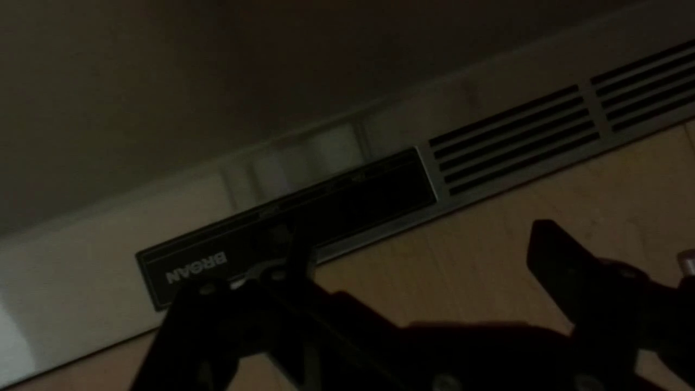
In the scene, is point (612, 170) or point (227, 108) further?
point (612, 170)

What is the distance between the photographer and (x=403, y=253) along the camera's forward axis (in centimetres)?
19.7

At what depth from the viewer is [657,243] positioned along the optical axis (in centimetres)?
20.2

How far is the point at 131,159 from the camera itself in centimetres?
18.0

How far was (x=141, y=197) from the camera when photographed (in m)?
0.19

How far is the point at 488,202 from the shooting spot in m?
0.20

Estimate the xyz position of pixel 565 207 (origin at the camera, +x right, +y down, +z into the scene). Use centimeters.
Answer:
(10.8, 0.6, 20.1)

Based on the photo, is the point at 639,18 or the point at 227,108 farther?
the point at 639,18

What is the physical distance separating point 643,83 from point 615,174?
48 mm

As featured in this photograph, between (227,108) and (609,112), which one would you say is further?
(609,112)

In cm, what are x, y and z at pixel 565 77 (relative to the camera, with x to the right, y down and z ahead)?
(10.8, -6.0, 20.0)

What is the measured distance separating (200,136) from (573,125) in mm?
182

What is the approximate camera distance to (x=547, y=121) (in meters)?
0.20

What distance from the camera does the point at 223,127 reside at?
183 millimetres

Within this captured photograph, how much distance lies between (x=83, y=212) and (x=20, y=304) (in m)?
0.05

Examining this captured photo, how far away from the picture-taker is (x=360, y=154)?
19.5 centimetres

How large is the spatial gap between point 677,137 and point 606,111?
4.1cm

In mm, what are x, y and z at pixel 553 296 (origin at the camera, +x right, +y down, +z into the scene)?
(73, 36, 142)

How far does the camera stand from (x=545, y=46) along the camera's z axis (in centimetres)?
20.0

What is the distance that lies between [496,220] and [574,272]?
7.1cm

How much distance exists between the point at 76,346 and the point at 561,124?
25.8 centimetres
